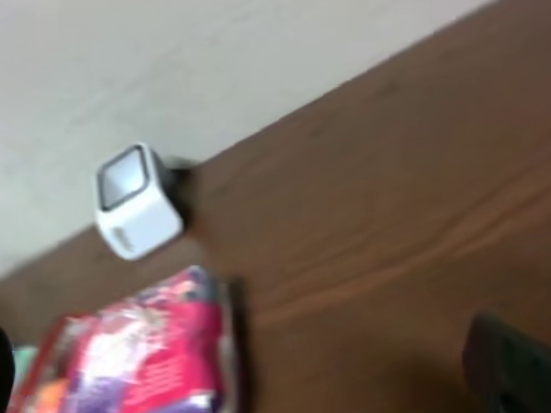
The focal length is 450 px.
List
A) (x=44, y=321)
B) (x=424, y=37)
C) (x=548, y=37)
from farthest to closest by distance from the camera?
(x=424, y=37)
(x=44, y=321)
(x=548, y=37)

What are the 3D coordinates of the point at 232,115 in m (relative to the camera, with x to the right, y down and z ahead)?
(-0.059, -0.123, 0.602)

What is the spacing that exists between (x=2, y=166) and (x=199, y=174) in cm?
29.4

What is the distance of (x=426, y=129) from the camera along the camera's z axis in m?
0.421

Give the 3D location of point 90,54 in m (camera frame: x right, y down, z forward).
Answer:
(-0.234, -0.193, 0.542)

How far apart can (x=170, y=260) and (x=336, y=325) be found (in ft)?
0.767

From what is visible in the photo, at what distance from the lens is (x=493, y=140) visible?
36.4 centimetres

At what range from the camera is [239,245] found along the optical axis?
17.06 inches

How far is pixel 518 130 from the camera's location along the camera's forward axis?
0.358 m

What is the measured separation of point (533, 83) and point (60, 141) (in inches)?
21.93

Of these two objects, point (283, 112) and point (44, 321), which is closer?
point (44, 321)

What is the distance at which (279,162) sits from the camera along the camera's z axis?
1.700 feet

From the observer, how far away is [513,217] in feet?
0.985

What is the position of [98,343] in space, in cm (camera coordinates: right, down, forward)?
(-12.8, 9.9, 31.3)

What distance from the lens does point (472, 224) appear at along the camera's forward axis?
312mm

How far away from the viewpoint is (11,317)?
1.918 feet

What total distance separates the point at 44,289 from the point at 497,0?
677 millimetres

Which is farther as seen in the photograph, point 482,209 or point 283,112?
point 283,112

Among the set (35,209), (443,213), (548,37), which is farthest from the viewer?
(35,209)

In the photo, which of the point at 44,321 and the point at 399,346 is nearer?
the point at 399,346

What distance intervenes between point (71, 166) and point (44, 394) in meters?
0.357

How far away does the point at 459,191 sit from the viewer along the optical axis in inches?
13.44

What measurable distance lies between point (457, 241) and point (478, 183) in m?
0.056
